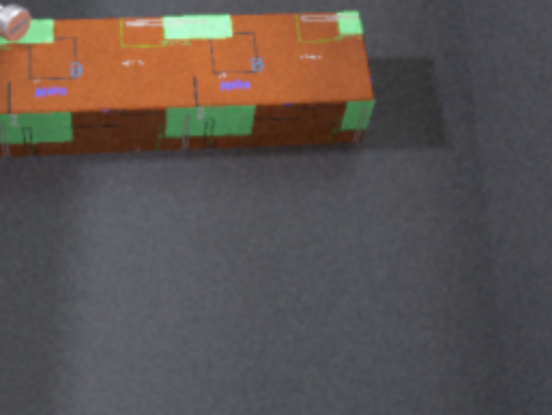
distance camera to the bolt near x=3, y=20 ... 0.506 meters
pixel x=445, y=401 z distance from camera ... 0.504 meters
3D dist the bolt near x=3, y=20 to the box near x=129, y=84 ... 0.059 meters
